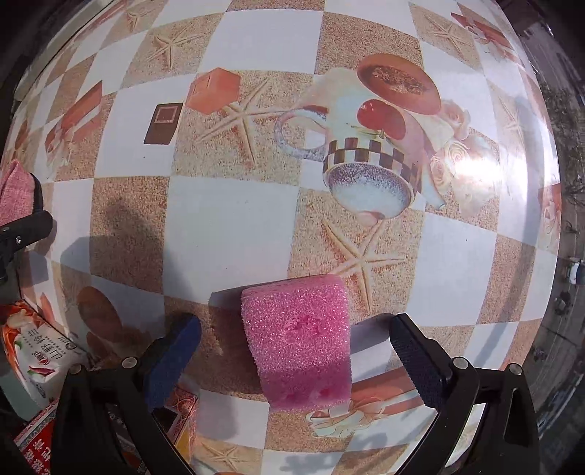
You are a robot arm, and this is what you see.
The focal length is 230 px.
Is it more than 0.09 metres from the camera to the spot at (464,280)?
Answer:
Yes
Looking at this photo, what's the depth of the spot at (150,154) in metres?
Answer:
0.118 metres
Work out how far the spot at (206,158) is from the camera's viewpoint. Report lengths in metres.
Answer:
0.119 metres
What distance is the spot at (169,156) from the camera at in metres?
Answer:
0.119 metres
Please tell me the depth of the spot at (334,57) as seen from the camera. Report lengths in metres.
Answer:
0.102 metres
How far is the spot at (150,154) from the spot at (374,208) in metres?
Answer:
0.147 metres
What distance is the spot at (258,118) from the camera at in metres?
Answer:
0.115 metres
